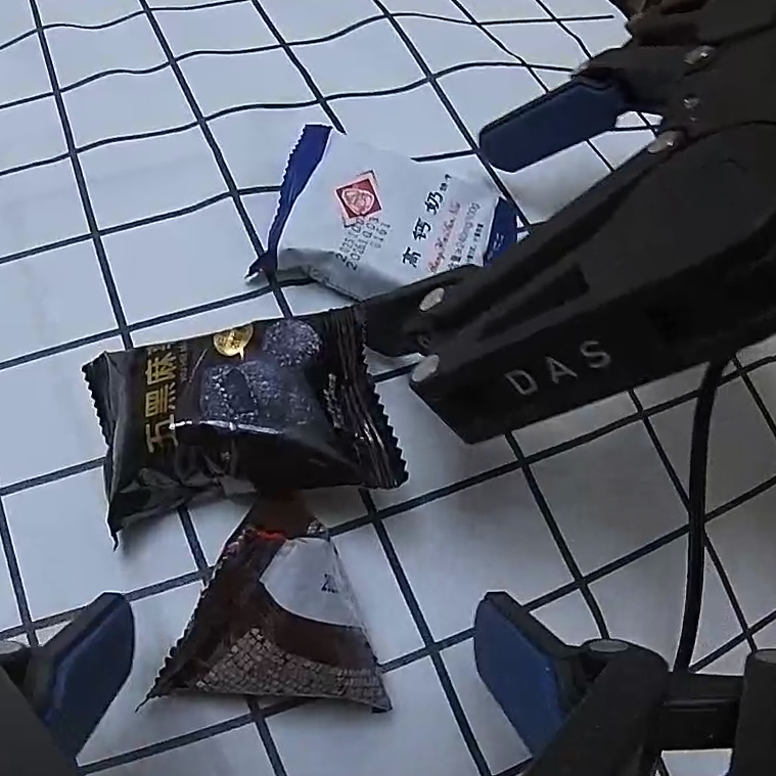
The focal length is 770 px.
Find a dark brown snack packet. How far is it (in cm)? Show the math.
Pixel: (270, 405)
Opposite edges: (108, 442), (378, 395)
Apparent size = √((378 − 108)² + (442 − 395)²) = 274 px
Physical size ≈ 6.5 cm
Depth = focal length × physical size / apparent size = 770 × 6.5 / 274 = 18.3 cm
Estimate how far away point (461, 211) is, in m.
0.227
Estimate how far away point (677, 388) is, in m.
0.226
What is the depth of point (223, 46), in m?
0.272
